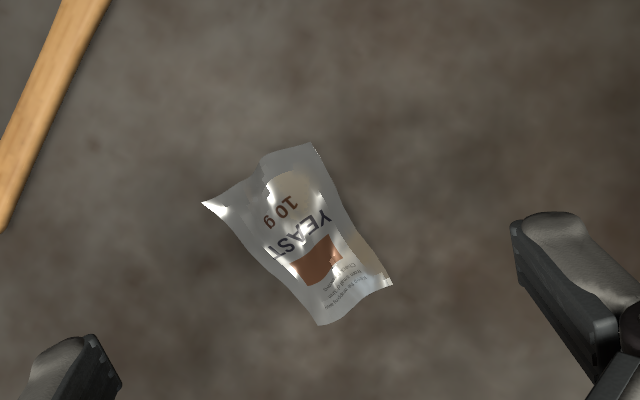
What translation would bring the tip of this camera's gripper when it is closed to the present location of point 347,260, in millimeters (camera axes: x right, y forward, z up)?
(14, 102, -1)

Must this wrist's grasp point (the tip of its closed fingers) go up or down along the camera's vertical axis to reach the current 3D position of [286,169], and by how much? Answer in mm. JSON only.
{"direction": "up", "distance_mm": 35}

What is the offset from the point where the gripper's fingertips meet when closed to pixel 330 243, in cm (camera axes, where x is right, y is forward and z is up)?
(0.7, 10.2, 0.6)

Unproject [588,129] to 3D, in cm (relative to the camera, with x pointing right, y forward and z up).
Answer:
(10.7, 22.8, 2.8)

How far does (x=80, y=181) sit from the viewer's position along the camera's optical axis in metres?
0.252

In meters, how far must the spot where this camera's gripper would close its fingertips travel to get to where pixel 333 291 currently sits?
0.104

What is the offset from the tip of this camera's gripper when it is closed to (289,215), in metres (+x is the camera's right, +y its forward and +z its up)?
(-0.009, 0.104, 0.017)

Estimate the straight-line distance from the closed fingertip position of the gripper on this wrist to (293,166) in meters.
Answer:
0.111

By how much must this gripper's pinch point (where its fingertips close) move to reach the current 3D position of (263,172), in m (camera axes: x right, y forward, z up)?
(-0.019, 0.103, 0.034)

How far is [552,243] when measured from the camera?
0.352 ft

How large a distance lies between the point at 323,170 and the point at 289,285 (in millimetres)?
50

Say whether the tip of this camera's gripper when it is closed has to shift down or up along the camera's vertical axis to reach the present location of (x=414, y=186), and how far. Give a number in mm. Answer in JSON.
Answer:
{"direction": "up", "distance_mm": 29}

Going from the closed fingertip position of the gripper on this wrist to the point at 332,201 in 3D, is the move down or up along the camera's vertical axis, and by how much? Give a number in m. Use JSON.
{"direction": "up", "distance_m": 0.022}

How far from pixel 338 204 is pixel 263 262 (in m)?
0.039

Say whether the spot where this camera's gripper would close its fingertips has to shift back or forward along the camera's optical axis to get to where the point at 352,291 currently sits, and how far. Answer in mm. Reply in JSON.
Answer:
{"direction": "forward", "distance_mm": 105}

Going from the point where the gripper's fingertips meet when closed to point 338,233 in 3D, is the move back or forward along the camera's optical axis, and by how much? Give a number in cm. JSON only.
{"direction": "forward", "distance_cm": 10.2}

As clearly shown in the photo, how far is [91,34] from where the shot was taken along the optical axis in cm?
24.4

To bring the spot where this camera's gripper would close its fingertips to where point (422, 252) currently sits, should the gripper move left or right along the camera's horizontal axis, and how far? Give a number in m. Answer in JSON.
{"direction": "right", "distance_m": 0.045}

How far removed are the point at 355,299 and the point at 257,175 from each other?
0.211ft

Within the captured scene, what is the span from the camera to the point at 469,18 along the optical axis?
23.2 cm
